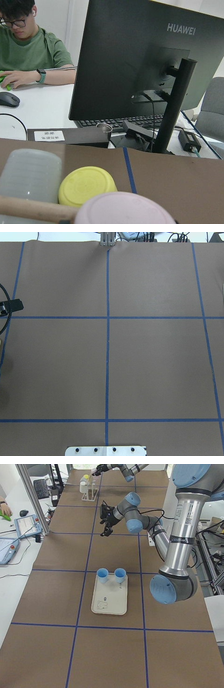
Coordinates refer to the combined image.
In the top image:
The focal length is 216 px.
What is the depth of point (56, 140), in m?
0.594
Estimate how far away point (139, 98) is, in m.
0.627
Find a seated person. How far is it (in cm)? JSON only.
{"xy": [19, 46], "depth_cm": 118.2}
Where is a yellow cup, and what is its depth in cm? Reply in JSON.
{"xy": [86, 185], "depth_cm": 21.4}
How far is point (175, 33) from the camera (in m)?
0.557
